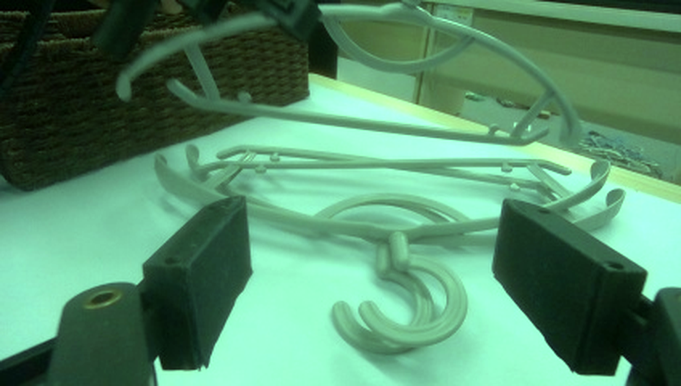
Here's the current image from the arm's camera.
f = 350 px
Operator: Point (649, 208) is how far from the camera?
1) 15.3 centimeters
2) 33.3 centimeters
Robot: 2
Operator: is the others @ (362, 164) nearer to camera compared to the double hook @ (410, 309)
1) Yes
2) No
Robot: 2
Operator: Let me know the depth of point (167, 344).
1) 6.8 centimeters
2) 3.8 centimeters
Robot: 1
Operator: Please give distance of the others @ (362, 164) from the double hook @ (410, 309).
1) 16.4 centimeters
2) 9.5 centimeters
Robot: 1
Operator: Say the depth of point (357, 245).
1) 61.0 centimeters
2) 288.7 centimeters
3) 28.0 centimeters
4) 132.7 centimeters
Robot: 3
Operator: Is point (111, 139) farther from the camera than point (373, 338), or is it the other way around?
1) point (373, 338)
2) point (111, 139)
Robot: 2
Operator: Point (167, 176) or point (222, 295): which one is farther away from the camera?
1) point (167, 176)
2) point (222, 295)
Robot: 1
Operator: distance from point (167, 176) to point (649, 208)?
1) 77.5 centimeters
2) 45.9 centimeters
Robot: 2
